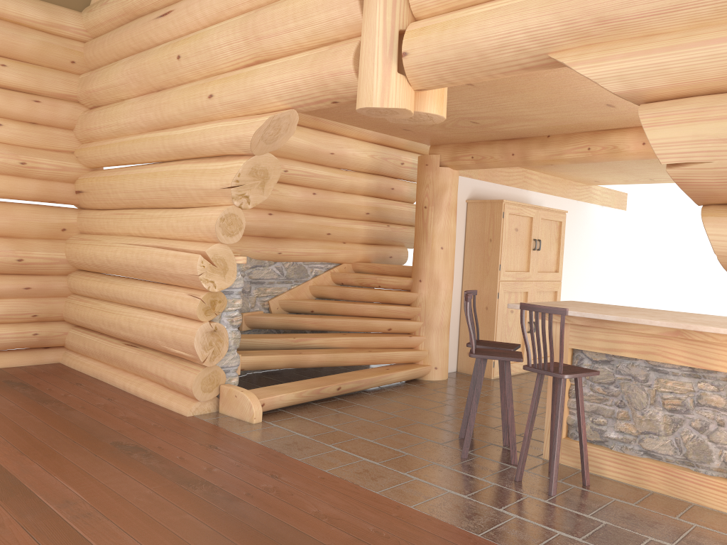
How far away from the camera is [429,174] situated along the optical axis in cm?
811

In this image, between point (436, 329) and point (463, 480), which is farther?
point (436, 329)

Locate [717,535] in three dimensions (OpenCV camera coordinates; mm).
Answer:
(2191, 1628, 3897)

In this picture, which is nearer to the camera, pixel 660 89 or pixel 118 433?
pixel 660 89

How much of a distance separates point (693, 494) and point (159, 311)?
5.03 m

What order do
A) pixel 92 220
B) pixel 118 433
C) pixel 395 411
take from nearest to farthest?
pixel 118 433 < pixel 395 411 < pixel 92 220

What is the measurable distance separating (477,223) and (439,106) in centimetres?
427

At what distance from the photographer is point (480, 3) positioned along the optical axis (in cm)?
389

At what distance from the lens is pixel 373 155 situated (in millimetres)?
8955

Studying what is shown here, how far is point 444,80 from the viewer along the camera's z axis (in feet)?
13.3

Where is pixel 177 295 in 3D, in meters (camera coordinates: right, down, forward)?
(-1.80, 0.22, 6.11)

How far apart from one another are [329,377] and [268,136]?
9.48 ft

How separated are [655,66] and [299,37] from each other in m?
2.82

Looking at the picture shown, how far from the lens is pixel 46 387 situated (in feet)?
21.8

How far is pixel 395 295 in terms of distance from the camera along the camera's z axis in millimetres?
8250

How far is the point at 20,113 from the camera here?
735cm

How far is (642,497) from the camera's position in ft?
14.7

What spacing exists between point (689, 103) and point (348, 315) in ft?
18.9

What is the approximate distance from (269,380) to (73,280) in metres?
2.76

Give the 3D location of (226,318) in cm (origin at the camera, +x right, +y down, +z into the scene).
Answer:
(-134, 45, 614)

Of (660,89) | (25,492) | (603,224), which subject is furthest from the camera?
(603,224)

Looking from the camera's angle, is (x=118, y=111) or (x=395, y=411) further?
(x=118, y=111)

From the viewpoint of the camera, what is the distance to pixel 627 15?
10.3 ft
